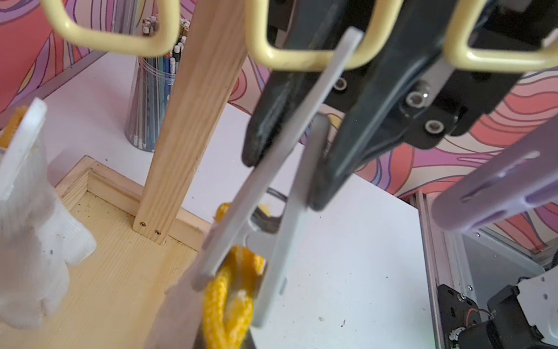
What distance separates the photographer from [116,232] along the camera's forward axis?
400mm

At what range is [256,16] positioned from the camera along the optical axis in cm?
7.4

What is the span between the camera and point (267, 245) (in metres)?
0.093

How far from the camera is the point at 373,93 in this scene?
89 mm

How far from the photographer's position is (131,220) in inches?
16.57

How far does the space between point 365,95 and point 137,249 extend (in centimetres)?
39.1

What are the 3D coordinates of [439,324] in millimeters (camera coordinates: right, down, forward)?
(237, 213, 576)

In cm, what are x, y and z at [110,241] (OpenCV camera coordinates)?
(-21.5, 8.0, 39.2)

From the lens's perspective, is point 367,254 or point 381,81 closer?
point 381,81

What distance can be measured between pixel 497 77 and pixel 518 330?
0.448 m

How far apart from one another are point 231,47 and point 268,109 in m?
0.167

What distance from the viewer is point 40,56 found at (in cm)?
45.6

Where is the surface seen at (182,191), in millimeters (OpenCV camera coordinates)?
(-106, 17, 345)

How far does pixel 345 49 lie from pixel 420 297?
595 mm

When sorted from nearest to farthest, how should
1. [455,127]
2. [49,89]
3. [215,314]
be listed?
[215,314]
[455,127]
[49,89]

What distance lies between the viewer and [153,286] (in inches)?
15.35

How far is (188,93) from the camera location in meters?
0.261

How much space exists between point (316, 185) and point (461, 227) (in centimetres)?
7.6

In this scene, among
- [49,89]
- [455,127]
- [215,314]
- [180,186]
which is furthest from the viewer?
[49,89]

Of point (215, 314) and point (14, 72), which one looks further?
point (14, 72)

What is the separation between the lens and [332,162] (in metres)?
0.086

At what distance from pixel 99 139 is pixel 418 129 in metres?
0.467

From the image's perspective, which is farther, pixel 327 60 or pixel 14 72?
pixel 14 72
